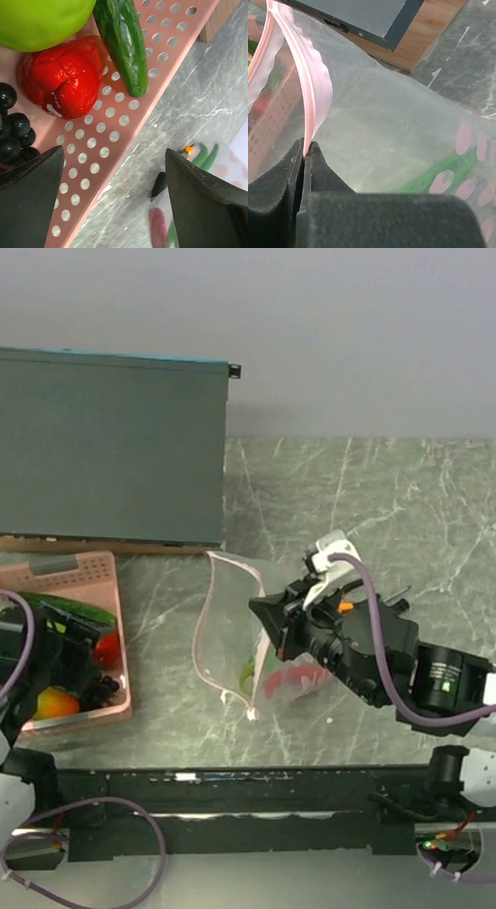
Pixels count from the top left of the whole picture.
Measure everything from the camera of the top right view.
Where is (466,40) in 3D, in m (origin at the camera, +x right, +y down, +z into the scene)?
(0.167, -0.151, 0.544)

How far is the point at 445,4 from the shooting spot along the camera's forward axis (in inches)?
22.64

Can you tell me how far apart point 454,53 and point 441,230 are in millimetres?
535

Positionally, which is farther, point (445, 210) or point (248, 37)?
point (248, 37)

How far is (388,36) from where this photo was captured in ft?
0.895

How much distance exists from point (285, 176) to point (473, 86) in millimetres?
456

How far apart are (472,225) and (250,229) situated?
0.099 ft

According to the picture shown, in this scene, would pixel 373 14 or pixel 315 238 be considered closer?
pixel 315 238

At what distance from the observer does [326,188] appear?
83mm

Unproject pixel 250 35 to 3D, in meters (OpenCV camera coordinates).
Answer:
(-0.256, -0.188, 0.555)

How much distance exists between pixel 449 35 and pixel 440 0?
85mm

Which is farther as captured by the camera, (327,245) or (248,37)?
(248,37)

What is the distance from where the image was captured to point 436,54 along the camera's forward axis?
0.535 meters

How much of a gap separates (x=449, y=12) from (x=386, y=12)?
0.338 meters

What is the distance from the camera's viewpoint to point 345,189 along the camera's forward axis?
8.4 cm

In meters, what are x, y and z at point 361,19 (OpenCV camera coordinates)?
(-0.011, -0.103, 0.275)

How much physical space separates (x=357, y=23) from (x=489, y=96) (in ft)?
0.961

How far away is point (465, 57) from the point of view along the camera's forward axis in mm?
527

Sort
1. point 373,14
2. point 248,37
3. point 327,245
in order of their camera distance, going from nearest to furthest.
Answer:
point 327,245, point 373,14, point 248,37

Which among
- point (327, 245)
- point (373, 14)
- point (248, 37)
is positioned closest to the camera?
point (327, 245)

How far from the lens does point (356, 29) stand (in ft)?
0.930

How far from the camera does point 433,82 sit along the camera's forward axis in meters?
0.507

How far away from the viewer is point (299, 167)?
102mm
